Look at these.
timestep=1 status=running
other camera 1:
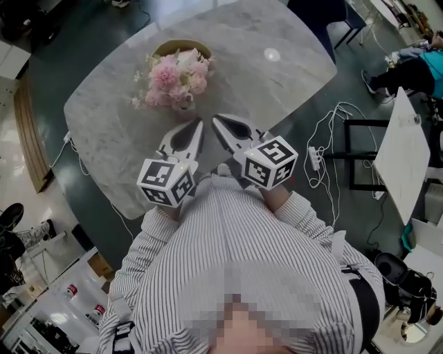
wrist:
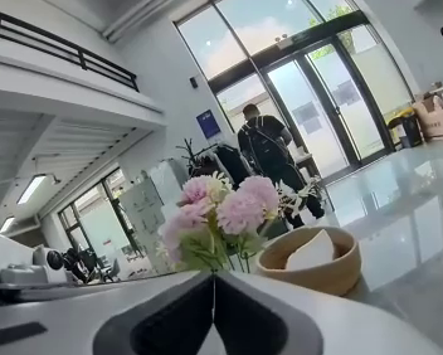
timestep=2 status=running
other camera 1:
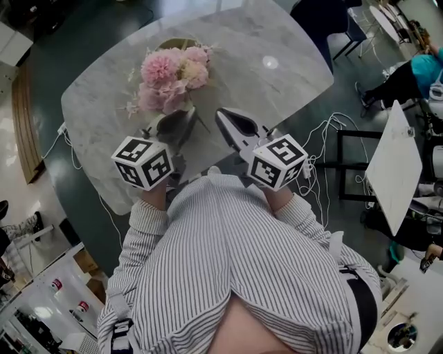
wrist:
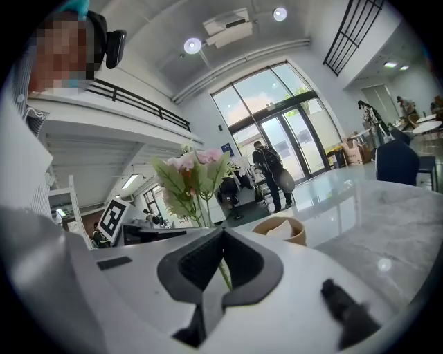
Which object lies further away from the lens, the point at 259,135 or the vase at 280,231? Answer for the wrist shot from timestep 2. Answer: the point at 259,135
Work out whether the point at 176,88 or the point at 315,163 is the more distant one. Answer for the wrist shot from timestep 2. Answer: the point at 176,88
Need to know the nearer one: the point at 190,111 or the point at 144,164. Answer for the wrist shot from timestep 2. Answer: the point at 144,164
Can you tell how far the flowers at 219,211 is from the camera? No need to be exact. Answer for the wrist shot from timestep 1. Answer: 0.2 m
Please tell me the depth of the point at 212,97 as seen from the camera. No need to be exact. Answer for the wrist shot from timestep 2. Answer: 3.8 m
